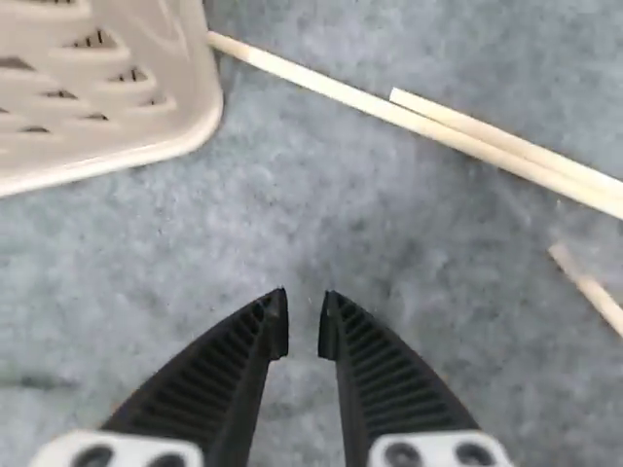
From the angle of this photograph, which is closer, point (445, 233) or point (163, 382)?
point (163, 382)

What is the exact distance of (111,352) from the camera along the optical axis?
0.144m

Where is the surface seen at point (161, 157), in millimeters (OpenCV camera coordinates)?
(-53, -25, 145)

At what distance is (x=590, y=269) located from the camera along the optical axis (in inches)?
5.61

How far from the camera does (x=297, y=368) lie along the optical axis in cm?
14.2

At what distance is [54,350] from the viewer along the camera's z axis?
144 mm

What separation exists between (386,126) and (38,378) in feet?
0.465

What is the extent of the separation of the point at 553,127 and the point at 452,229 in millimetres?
48

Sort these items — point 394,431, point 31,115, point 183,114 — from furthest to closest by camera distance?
point 183,114
point 31,115
point 394,431

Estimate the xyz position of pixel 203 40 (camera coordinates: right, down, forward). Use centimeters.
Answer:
(-3.9, -6.5, 14.8)

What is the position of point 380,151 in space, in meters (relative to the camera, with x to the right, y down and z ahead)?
(0.020, -0.028, 0.148)

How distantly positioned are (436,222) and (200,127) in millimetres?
84

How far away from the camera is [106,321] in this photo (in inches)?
5.71

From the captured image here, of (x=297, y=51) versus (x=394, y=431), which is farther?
(x=297, y=51)

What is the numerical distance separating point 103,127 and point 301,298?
0.253ft

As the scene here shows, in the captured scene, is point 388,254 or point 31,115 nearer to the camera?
point 31,115

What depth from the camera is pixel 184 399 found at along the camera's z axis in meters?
0.087

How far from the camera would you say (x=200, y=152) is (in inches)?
5.88

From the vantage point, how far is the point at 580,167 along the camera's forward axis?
0.143m

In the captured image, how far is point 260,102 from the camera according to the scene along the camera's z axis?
150mm

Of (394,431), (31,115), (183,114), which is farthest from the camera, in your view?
(183,114)

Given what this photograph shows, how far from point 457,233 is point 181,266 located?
0.092 metres
